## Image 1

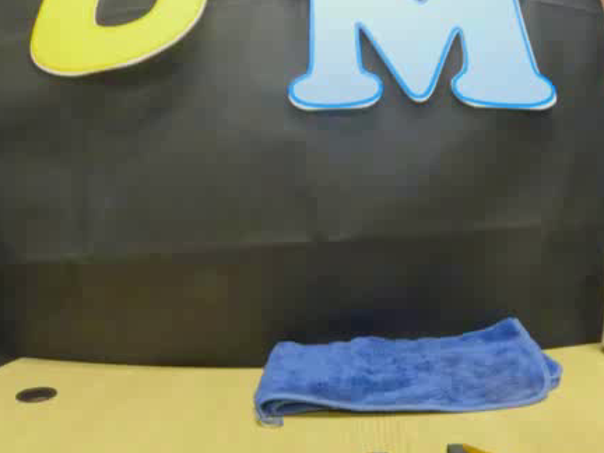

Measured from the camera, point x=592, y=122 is 57 centimetres away.
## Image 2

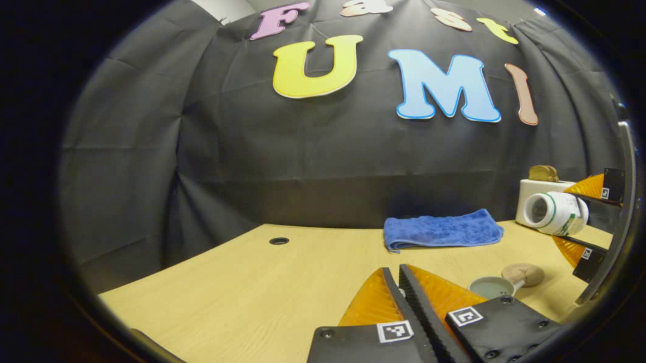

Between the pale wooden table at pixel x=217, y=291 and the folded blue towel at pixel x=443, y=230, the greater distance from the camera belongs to the folded blue towel.
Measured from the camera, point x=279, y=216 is 69 centimetres away.
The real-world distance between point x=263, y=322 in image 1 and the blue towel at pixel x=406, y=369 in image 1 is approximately 21 centimetres.
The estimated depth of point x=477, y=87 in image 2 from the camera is 44 centimetres.
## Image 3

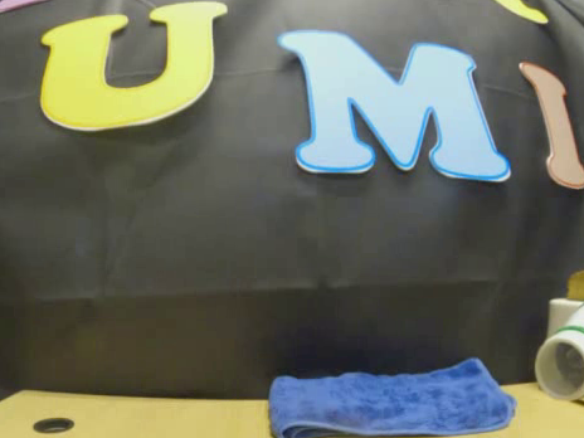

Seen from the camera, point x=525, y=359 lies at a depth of 62 centimetres.
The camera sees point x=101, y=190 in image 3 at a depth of 59 centimetres.
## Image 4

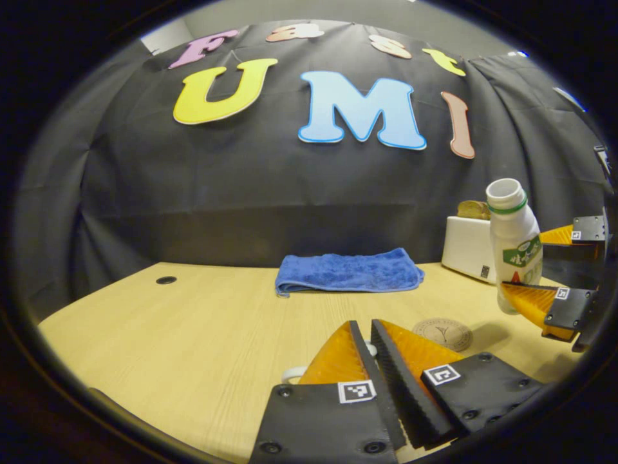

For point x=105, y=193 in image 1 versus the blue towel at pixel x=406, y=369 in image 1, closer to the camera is the blue towel at pixel x=406, y=369 in image 1.
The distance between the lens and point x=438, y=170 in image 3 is 66 centimetres.
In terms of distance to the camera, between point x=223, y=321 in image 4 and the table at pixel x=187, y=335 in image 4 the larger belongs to point x=223, y=321 in image 4.
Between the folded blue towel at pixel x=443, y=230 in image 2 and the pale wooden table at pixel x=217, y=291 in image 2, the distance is 57 centimetres.
